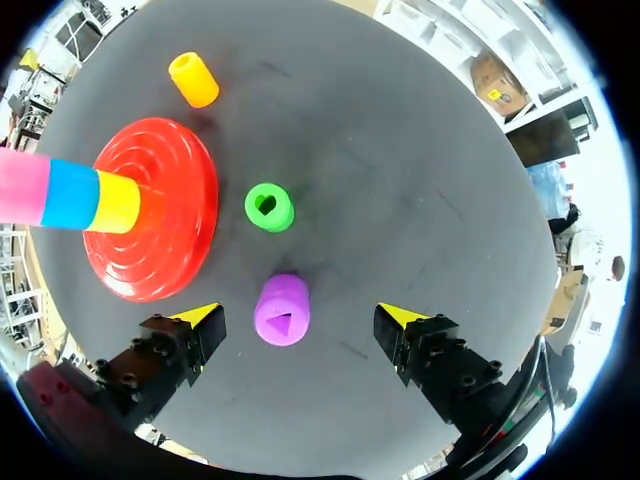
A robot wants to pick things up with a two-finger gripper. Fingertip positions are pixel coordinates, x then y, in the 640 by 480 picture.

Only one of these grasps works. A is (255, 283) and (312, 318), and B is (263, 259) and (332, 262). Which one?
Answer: A

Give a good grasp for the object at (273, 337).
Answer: [[247, 296], [322, 308]]

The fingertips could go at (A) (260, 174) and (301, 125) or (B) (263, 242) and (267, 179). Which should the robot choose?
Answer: B

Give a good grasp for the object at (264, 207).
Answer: [[252, 238], [295, 182]]

